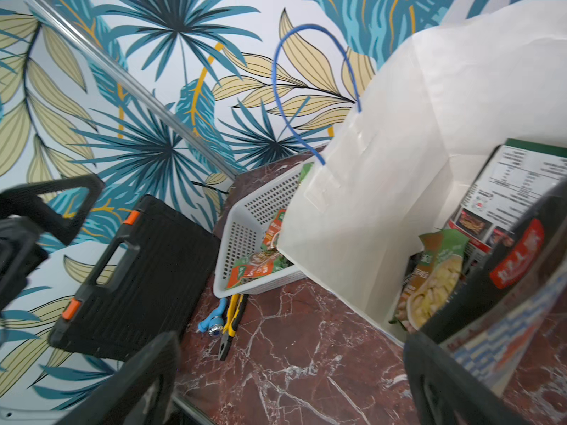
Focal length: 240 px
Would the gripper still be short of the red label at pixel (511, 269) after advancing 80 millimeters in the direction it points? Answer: No.
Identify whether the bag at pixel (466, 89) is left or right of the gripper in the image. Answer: Right.
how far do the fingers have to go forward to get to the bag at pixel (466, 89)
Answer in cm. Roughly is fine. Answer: 26 centimeters.
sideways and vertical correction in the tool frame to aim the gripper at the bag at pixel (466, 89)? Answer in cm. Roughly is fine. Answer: Right 21 centimeters and up 8 centimeters.
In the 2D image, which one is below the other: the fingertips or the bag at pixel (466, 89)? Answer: The fingertips.
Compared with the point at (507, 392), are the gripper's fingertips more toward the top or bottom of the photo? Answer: Top.
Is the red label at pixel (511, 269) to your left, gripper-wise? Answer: No.
